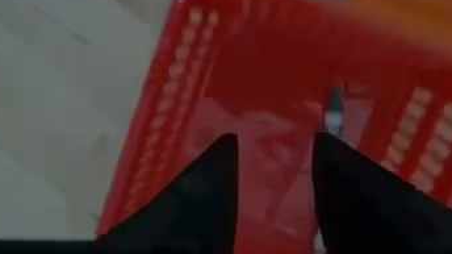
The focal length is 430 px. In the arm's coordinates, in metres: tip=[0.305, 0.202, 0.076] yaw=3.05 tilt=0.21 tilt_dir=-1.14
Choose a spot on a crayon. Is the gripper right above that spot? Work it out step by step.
Crayon: pixel (334, 108)
Spot straight below the gripper: (282, 81)
Offset right in the picture ≈ 0.023 m
Offset up in the picture ≈ -0.010 m
Picture right, in the arm's axes = (cos(yaw), sin(yaw)) = (cos(3.05), sin(3.05)) = (-0.996, 0.091)
Picture up, in the arm's axes = (-sin(yaw), cos(yaw)) = (-0.091, -0.996)
Move = offset right × picture right + offset up × picture up = 0.023 × (-0.996, 0.091) + (-0.010) × (-0.091, -0.996) = (-0.022, 0.012) m
Target = tip + move = (0.305, 0.202) + (-0.022, 0.012) = (0.283, 0.214) m
Length of the move = √((-0.022)² + 0.012²) = 0.025 m
Lined up (within 0.02 m)? 0.025 ≥ 0.02, so no
